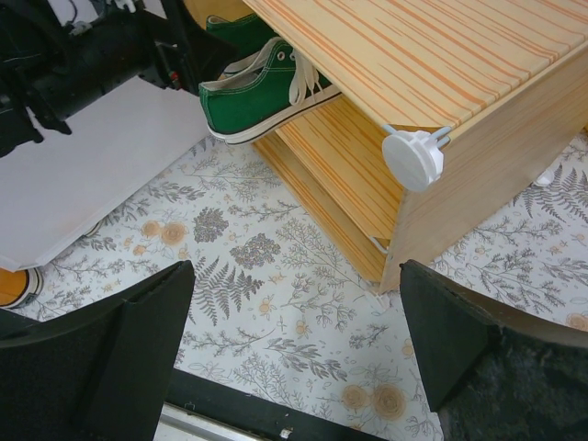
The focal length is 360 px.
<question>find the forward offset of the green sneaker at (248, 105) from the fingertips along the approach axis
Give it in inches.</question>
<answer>around 10.9 inches</answer>
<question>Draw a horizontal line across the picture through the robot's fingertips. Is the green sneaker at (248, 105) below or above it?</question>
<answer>above</answer>
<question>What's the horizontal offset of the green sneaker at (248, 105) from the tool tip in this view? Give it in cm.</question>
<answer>left by 5.5 centimeters</answer>
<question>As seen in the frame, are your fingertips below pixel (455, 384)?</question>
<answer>no</answer>
